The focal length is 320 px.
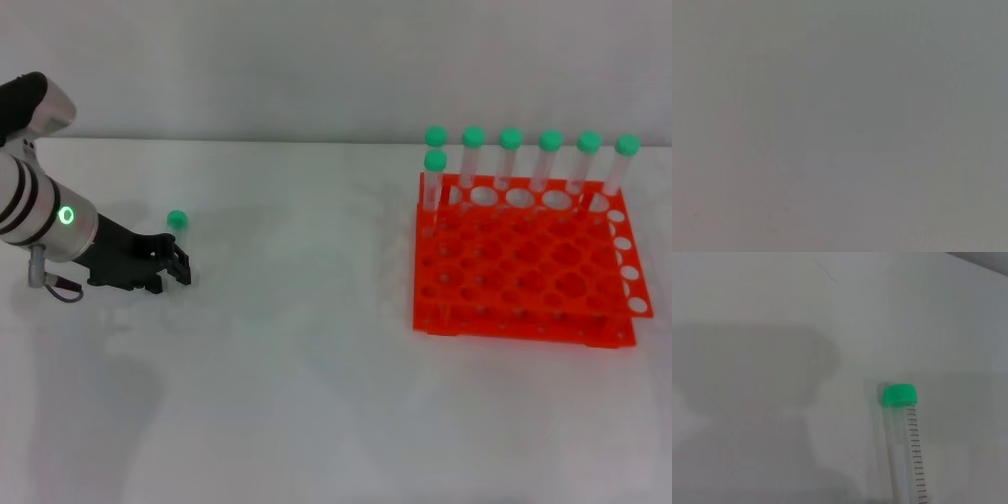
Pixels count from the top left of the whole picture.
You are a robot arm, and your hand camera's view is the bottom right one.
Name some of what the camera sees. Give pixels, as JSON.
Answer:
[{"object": "test tube", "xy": [906, 446]}]

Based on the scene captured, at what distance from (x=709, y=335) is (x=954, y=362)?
210 mm

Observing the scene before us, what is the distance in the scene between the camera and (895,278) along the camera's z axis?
28.8cm

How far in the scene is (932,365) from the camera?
11.15 inches

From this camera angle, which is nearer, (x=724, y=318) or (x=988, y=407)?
(x=724, y=318)

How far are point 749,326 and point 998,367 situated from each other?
0.810 feet

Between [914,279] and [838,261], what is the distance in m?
0.079

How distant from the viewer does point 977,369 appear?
309 millimetres

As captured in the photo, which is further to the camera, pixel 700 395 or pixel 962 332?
pixel 962 332

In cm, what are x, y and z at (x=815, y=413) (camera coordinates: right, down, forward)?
(-1.5, 2.4, 22.0)

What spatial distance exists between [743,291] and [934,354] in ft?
0.557

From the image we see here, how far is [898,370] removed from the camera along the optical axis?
263 mm

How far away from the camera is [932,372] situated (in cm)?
28.1

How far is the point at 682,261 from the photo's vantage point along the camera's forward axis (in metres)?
0.211

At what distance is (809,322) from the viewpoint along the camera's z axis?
0.780 feet

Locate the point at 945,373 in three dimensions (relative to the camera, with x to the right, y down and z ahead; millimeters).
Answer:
(98, -5, 288)

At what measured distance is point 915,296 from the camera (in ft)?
0.966
